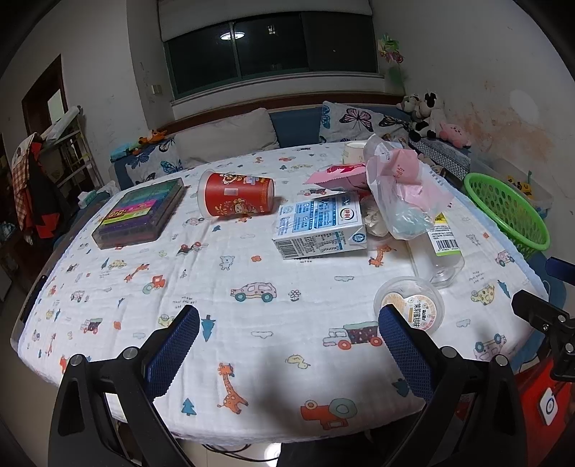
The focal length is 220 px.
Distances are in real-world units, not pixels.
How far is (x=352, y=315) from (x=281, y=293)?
0.082m

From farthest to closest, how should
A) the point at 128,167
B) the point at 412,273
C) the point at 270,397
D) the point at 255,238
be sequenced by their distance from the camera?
the point at 128,167 > the point at 255,238 > the point at 412,273 > the point at 270,397

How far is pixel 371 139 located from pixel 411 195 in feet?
0.273

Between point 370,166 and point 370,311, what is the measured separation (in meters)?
0.146

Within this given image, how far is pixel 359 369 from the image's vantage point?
167 mm

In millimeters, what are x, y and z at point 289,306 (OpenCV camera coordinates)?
(3, 66, 230)

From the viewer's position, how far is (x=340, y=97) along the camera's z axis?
1386 mm

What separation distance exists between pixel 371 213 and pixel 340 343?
156 millimetres

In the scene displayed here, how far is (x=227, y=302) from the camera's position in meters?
0.243

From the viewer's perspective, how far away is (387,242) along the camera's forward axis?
28.2cm

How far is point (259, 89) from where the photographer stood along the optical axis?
162.7 centimetres

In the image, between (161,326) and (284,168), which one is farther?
(284,168)

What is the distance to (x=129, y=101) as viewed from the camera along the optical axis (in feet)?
3.481

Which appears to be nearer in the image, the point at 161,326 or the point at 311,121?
the point at 161,326

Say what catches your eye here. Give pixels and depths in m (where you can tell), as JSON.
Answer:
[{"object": "small round lidded tub", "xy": [409, 305], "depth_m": 0.188}, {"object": "table", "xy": [251, 323], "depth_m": 0.220}, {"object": "white-blue milk carton", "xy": [320, 225], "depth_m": 0.246}, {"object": "empty clear bottle", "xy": [443, 248]}, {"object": "paper cup", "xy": [353, 151], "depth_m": 0.357}, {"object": "clear plastic bag", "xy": [399, 187]}]

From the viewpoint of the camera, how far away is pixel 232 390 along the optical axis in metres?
0.165

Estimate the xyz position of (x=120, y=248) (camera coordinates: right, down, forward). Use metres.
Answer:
(-0.346, 0.008, 0.367)

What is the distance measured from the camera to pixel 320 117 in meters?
1.208
